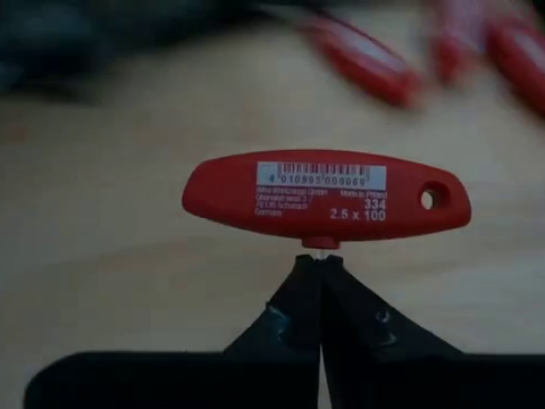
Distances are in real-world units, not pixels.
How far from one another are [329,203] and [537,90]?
155mm

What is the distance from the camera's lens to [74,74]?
0.232 m

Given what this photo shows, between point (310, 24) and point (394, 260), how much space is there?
150mm

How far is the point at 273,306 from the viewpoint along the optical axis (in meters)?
0.073

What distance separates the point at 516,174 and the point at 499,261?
45 millimetres

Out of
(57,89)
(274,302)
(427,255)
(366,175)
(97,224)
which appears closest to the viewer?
(274,302)

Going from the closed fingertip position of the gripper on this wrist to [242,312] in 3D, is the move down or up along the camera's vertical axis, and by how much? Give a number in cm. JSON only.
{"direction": "down", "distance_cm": 3.3}

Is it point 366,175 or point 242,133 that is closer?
point 366,175

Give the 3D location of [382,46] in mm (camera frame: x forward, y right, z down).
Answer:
(200, 60, -87)

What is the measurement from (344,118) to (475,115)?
0.068 m

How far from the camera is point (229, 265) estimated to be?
0.605 ft

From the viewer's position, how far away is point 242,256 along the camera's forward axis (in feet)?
0.607

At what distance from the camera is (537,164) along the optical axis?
0.580ft

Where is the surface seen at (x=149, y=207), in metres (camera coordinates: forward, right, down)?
(0.201, -0.067, 0.002)

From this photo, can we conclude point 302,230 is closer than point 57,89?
Yes

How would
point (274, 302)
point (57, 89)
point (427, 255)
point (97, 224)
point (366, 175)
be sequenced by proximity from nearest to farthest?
point (274, 302)
point (366, 175)
point (427, 255)
point (97, 224)
point (57, 89)

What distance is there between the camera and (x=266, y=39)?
22.6 centimetres

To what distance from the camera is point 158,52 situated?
0.772 ft

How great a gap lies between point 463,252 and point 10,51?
285 mm

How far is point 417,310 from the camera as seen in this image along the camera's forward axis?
164mm

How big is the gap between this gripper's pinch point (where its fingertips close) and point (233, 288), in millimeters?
82

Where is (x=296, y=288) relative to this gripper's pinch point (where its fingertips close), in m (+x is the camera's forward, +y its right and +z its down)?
(-0.027, -0.008, -0.001)

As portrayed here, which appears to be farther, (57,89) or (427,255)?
(57,89)

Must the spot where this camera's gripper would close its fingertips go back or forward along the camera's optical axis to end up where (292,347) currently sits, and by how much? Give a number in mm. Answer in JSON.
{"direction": "back", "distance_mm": 52}

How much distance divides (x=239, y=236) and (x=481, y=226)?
0.386 feet

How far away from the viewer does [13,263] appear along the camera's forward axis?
7.98 inches

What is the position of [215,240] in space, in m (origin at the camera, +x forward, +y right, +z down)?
(0.190, -0.029, 0.018)
